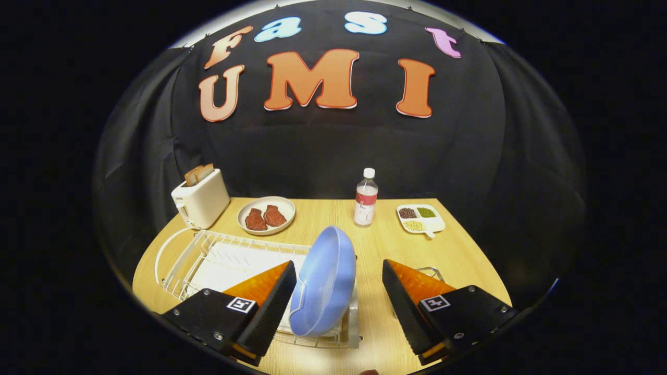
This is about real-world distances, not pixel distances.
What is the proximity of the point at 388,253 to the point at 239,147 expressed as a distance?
0.727 meters

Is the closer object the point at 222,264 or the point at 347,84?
the point at 222,264

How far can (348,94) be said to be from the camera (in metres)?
0.506

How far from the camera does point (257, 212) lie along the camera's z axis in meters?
0.526

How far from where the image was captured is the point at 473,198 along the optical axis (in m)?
0.668

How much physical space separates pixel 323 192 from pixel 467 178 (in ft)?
2.253

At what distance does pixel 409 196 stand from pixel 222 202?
2.549 ft

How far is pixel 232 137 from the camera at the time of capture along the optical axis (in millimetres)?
600

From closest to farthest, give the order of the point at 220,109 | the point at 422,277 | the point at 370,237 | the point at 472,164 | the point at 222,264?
1. the point at 422,277
2. the point at 222,264
3. the point at 370,237
4. the point at 220,109
5. the point at 472,164

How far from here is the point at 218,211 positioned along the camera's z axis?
496 millimetres

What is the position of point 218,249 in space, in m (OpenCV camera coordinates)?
(-0.326, 0.172, 0.356)

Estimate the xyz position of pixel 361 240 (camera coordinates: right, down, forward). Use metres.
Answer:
(0.066, 0.145, 0.452)

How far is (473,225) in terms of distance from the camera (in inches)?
28.84

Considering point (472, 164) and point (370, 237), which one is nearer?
point (370, 237)

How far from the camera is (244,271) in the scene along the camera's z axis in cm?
31.5

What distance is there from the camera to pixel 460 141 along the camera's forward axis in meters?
0.565

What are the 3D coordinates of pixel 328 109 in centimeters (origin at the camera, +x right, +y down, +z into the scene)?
(-3.6, -35.0, 54.2)

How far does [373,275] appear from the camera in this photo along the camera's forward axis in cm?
34.0

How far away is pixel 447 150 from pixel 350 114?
43.7 centimetres

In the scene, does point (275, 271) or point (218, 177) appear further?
point (218, 177)

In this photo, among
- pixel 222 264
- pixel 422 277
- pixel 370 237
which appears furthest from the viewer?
pixel 370 237

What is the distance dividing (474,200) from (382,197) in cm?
51.1

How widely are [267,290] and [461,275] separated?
44.8 cm
